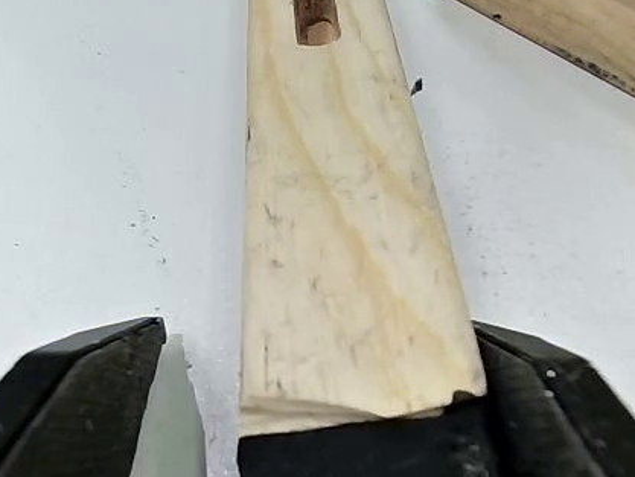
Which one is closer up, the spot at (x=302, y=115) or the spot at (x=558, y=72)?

The spot at (x=302, y=115)

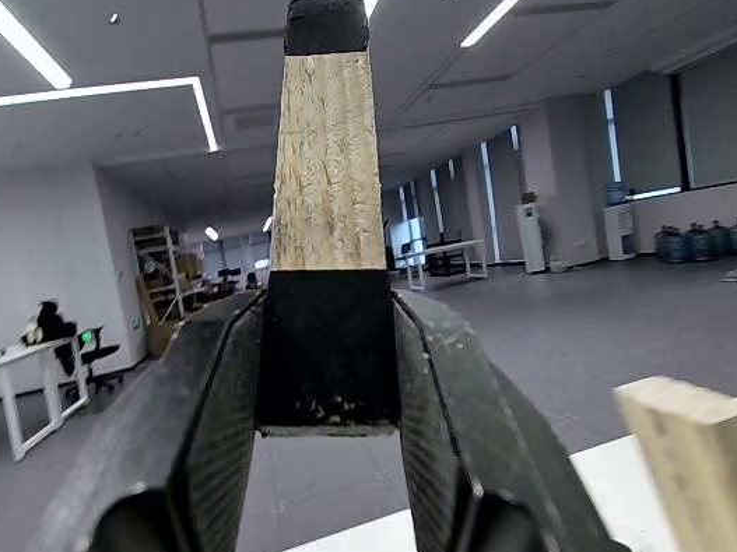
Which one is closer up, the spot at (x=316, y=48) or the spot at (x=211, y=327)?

The spot at (x=211, y=327)

